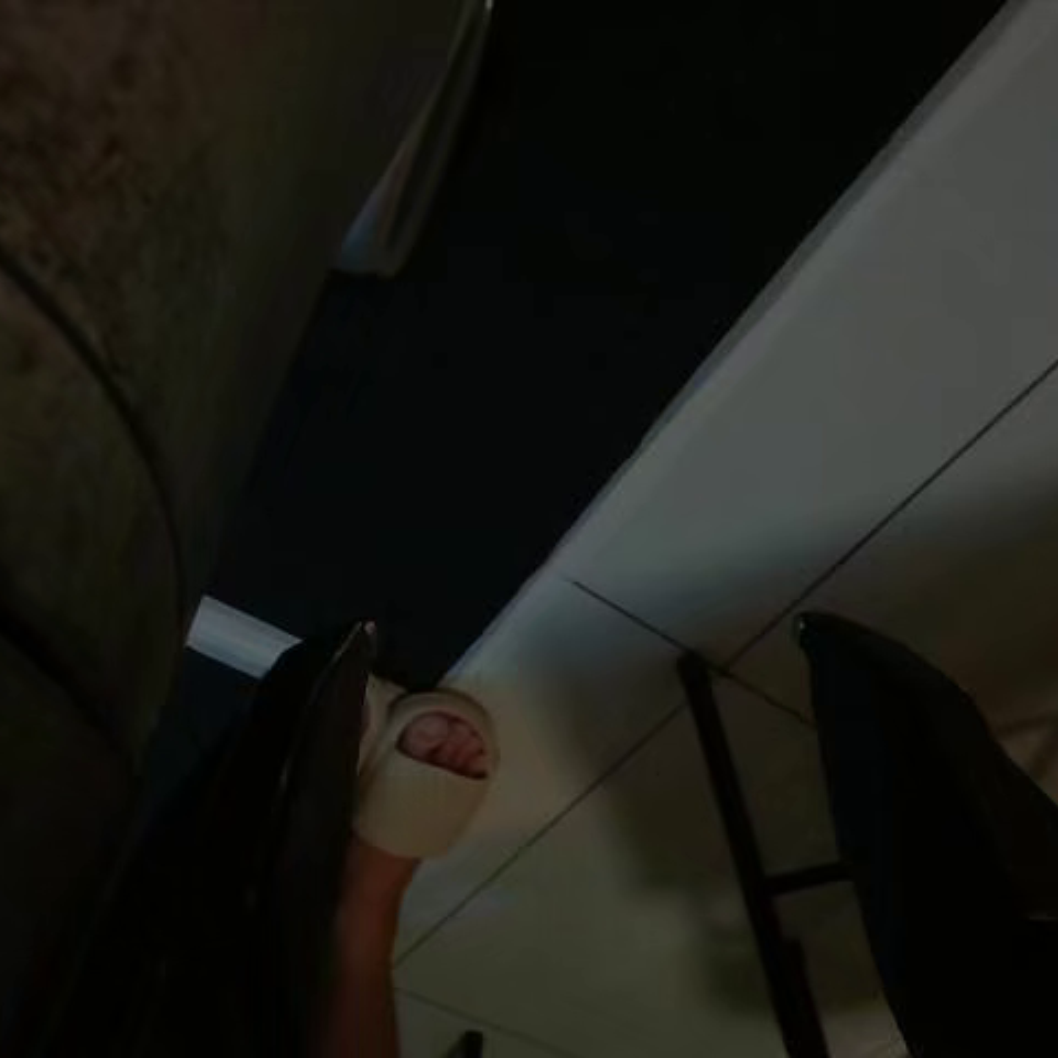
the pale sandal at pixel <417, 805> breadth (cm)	9.4
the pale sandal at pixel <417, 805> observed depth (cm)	68.0
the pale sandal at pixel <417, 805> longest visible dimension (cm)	13.4
